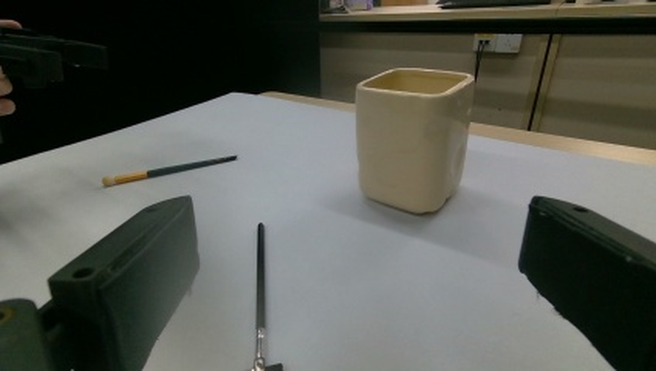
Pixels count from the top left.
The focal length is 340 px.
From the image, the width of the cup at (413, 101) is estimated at 0.09 m.
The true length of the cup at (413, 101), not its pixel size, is 0.14 m.
